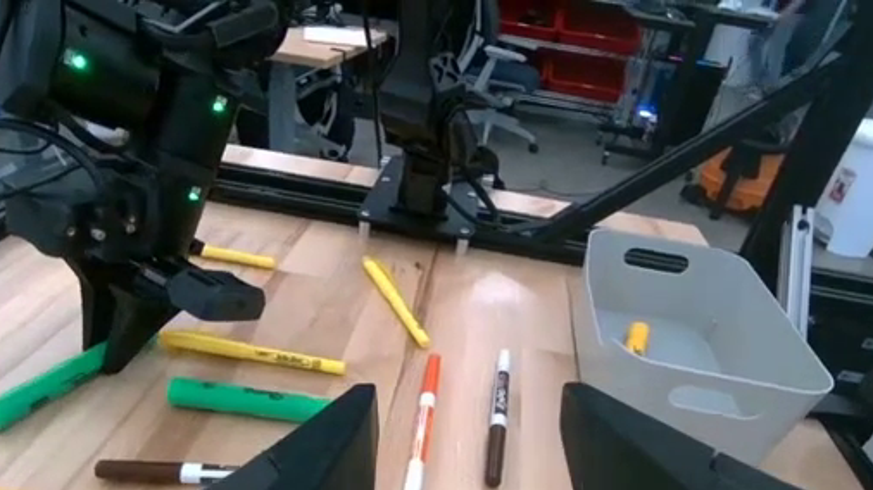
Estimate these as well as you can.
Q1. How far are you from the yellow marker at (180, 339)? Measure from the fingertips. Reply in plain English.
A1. The yellow marker at (180, 339) is 0.363 m away.

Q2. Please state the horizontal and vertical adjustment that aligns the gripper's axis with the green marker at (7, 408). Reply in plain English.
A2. The gripper should go 0.262 m left and 0.110 m down.

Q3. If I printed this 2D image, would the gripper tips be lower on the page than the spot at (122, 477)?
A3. No.

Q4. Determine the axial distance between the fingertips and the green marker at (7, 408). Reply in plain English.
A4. Around 0.197 m to go.

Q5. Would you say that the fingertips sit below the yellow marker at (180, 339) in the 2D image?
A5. Yes.

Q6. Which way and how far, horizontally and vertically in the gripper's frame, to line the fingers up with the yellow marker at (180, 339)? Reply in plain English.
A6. It's 0.194 m left and 0.103 m down.

